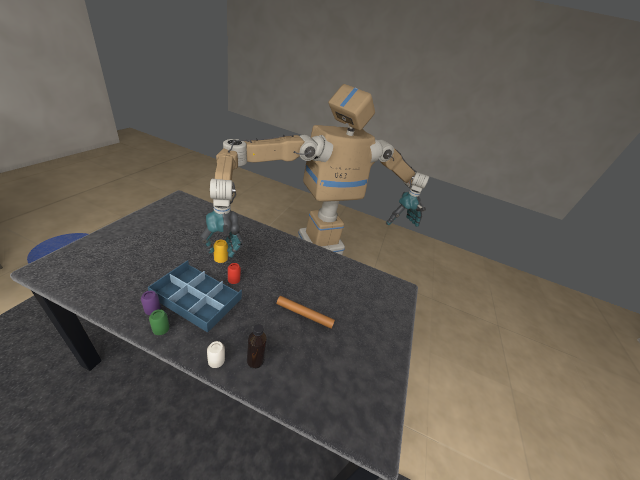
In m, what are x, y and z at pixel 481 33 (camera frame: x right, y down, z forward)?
(2.312, -2.956, 3.904)

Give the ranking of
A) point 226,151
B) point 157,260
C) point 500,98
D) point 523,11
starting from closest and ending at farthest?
1. point 226,151
2. point 157,260
3. point 523,11
4. point 500,98

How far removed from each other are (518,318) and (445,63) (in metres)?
3.840

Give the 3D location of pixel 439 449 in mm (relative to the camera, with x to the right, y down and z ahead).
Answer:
(695, 1219, 1586)

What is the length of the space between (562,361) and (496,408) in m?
0.946

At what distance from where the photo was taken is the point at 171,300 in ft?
3.549

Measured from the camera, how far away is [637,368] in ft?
7.825

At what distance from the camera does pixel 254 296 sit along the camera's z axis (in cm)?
121.6

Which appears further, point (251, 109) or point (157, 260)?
point (251, 109)

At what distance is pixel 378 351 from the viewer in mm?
1122

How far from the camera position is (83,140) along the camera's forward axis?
11.018ft

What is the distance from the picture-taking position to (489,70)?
408.1 centimetres

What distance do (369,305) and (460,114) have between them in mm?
4485

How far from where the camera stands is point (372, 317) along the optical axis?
1254 millimetres

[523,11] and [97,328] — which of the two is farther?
[523,11]

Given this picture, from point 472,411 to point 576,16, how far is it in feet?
16.168

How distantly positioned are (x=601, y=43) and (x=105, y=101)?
21.063ft

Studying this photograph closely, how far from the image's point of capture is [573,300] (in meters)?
2.982

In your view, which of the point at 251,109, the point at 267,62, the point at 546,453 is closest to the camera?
the point at 546,453

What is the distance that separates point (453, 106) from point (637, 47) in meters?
2.119

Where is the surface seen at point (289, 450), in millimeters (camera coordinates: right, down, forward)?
(-159, 1096, 1421)

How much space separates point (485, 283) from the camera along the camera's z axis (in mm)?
2910

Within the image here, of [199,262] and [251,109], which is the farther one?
[251,109]
